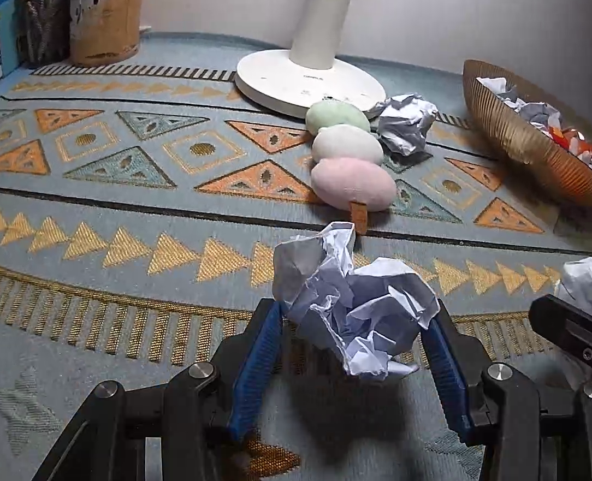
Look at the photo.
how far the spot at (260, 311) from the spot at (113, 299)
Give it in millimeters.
Roughly 81 millimeters.
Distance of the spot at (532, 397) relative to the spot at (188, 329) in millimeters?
Roughly 132 millimeters.
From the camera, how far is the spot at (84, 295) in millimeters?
Roughly 139 millimeters.
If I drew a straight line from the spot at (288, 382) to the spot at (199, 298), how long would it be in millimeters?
Roughly 56 millimeters.
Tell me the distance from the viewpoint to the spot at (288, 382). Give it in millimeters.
Roughly 133 millimeters.
